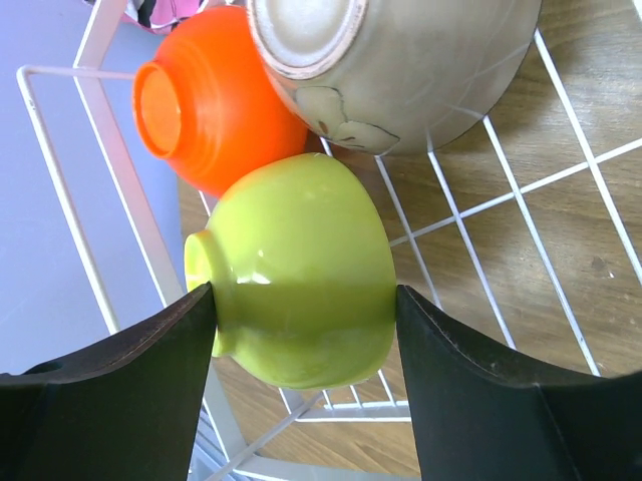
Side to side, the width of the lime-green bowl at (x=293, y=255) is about 0.07 m.
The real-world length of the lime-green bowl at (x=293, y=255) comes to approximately 0.09 m.
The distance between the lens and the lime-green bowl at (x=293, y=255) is 0.14 m.
